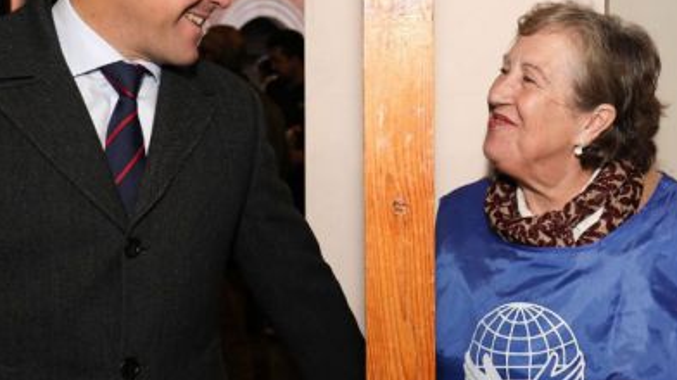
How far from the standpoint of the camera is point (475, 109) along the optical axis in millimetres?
2054

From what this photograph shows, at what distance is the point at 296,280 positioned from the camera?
187 centimetres

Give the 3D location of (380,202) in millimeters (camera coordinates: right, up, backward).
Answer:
(64, -20, -1565)

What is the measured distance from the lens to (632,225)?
168 cm

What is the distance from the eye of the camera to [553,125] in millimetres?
1706

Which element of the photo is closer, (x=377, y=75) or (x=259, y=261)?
(x=377, y=75)

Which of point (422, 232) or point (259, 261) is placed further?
point (259, 261)

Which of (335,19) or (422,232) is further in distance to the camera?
(335,19)

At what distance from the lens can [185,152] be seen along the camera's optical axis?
167 centimetres

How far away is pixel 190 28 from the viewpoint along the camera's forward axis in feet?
5.49

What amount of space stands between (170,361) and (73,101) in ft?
1.44

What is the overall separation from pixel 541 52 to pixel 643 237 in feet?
1.12

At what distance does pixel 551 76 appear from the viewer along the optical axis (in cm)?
171

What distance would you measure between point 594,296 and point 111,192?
775mm

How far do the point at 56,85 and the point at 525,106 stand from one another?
0.76 metres

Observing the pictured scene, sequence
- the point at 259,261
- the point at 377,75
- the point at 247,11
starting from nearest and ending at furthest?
the point at 377,75 → the point at 259,261 → the point at 247,11

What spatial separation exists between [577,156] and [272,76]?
14.5 ft

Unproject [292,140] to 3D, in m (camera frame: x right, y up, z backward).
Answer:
(-0.25, 0.26, -5.56)

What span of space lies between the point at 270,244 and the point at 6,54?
22.4 inches

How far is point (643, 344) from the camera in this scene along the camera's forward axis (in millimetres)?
1639

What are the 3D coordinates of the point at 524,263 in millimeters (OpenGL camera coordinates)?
(304, -121, -1708)

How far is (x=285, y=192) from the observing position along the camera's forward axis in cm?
190

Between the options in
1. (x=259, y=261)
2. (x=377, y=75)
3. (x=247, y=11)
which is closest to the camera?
(x=377, y=75)
